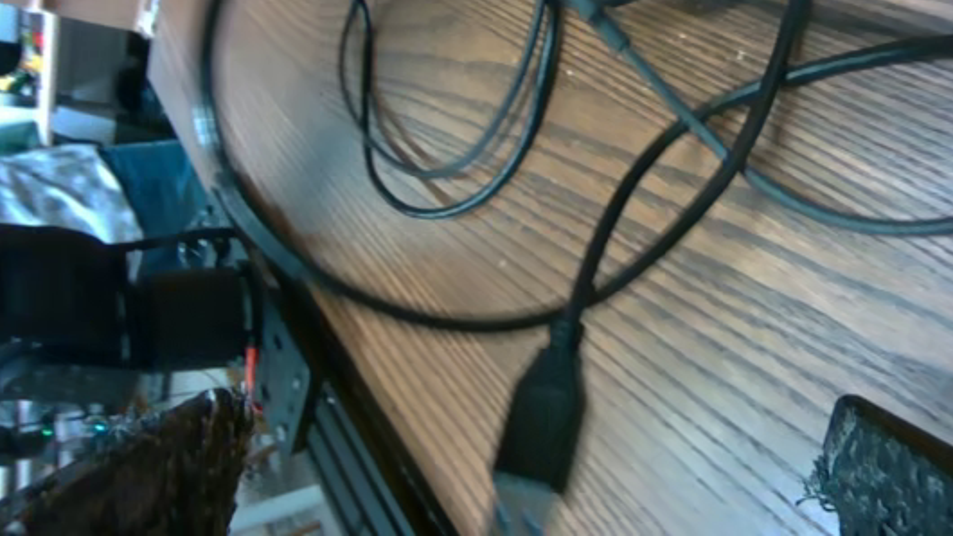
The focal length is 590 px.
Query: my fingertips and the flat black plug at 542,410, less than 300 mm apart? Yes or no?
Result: yes
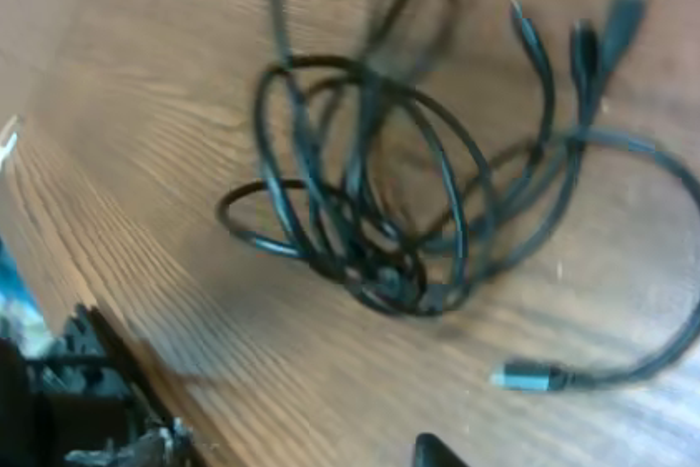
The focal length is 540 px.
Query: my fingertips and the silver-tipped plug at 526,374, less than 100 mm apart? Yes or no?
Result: no
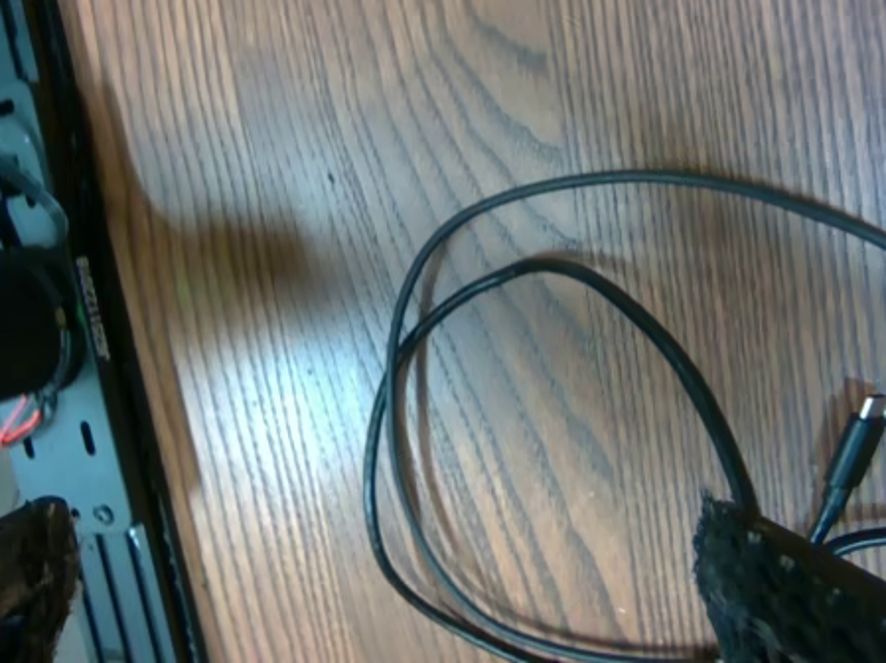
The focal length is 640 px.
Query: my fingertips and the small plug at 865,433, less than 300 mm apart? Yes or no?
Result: yes
